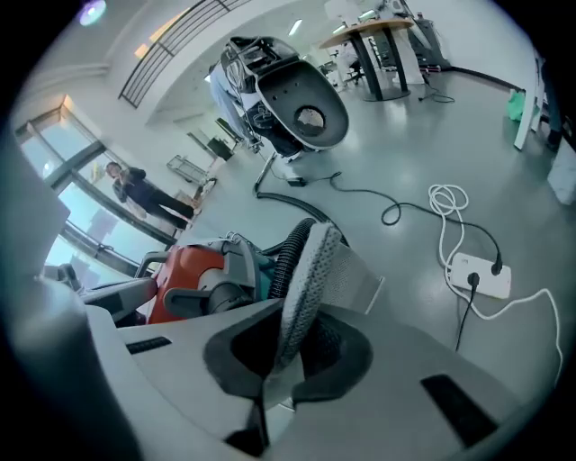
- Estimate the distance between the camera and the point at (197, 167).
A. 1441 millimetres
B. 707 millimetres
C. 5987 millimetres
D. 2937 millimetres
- D
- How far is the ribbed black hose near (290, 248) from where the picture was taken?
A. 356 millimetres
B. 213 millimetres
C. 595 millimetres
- B
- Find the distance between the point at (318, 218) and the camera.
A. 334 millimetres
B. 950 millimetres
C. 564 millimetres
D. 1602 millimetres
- C
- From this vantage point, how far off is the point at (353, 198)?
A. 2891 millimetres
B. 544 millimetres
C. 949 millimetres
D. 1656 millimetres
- B
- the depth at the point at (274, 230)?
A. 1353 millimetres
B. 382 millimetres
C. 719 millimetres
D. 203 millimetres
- C
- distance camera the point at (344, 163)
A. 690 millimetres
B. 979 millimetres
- A
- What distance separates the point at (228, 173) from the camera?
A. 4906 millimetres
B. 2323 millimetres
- B
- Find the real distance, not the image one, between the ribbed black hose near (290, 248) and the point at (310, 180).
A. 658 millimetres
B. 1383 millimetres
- A
